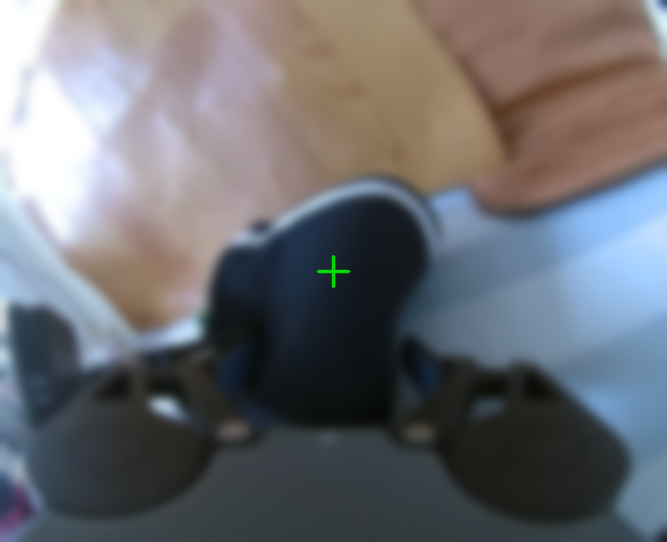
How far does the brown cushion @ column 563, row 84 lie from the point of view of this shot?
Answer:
18 centimetres
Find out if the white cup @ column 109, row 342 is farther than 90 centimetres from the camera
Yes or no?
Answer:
no
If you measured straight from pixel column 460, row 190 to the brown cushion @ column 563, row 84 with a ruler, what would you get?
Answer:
15 centimetres
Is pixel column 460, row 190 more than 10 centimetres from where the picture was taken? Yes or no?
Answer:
yes
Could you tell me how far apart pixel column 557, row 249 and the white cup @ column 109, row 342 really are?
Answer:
67 centimetres
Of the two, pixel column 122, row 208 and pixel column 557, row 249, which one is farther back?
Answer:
pixel column 122, row 208
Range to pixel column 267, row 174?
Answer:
31 centimetres
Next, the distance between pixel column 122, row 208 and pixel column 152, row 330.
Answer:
28 centimetres
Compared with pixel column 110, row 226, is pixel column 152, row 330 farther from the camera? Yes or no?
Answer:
yes
